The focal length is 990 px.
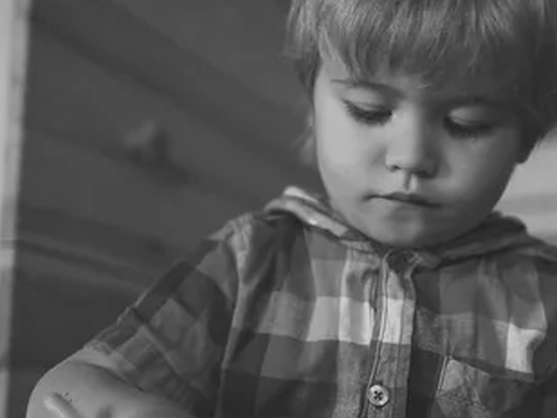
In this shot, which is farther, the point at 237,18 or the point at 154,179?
the point at 237,18

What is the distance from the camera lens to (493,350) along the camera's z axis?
682mm

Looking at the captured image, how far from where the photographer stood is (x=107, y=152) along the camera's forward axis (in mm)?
880

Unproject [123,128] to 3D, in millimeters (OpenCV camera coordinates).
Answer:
(-141, -73, 906)

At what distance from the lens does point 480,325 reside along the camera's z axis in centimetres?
69

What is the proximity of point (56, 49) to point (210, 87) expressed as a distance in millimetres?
259

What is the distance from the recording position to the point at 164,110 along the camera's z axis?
97 centimetres

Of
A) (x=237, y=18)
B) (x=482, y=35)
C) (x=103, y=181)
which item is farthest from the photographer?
(x=237, y=18)

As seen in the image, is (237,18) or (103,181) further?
(237,18)

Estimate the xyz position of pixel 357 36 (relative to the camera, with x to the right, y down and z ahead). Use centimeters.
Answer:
(5, -11, 61)

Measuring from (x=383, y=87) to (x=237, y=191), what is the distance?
52 cm

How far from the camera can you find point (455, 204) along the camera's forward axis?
0.63m

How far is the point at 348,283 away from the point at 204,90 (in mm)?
411

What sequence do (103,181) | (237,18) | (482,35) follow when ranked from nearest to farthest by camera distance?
1. (482,35)
2. (103,181)
3. (237,18)

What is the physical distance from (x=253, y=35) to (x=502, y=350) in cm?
61

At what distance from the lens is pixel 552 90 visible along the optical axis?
680mm

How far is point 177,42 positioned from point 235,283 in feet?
1.24

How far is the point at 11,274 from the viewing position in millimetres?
765

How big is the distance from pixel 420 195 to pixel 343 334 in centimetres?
12

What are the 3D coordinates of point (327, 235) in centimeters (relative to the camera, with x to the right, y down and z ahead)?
(4, 2, 72)

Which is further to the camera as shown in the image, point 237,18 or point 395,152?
point 237,18

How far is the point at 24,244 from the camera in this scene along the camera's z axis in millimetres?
778

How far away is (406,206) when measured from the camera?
635mm
